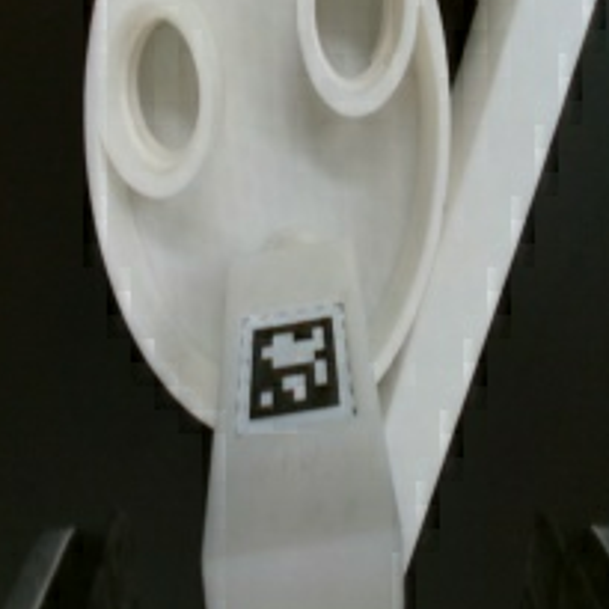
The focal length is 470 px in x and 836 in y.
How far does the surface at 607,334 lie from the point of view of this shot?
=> 17.4 cm.
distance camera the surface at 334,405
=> 10.1 cm.
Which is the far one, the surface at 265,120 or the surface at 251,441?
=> The surface at 265,120.
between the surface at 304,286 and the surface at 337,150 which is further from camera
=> The surface at 337,150.
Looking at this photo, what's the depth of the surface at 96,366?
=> 17.0 cm.
